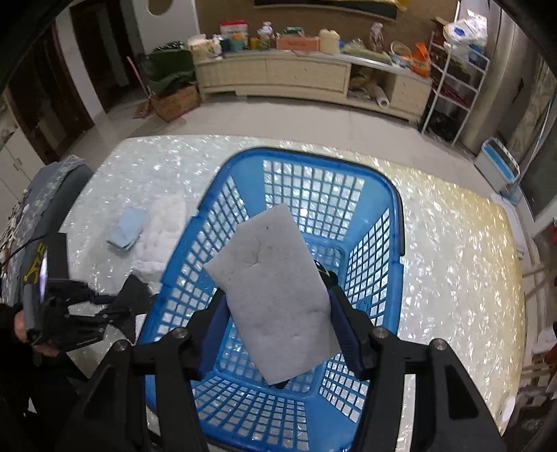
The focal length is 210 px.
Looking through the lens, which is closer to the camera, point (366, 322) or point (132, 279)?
point (366, 322)

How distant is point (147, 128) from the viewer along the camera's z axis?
1.36 metres

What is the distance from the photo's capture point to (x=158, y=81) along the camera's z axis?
3.186ft

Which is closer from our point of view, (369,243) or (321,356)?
(321,356)

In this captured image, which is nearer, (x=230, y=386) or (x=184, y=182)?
(x=230, y=386)

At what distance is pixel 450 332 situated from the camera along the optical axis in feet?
0.73

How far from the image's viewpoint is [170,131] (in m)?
1.27

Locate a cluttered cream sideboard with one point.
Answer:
(306,74)

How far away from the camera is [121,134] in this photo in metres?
1.40

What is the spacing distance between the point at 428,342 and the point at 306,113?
4.682 ft

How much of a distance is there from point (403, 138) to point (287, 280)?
4.899 feet

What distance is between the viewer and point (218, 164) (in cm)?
40.8

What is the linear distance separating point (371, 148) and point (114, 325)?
1.33 metres

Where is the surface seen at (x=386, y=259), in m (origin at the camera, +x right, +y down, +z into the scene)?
(0.094, 0.020, 0.170)

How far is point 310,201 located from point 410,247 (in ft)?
0.62

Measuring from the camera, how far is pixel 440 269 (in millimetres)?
276

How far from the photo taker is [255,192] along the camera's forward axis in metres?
0.25

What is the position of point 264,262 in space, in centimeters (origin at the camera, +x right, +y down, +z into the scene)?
(-0.7, 1.3, 10.5)
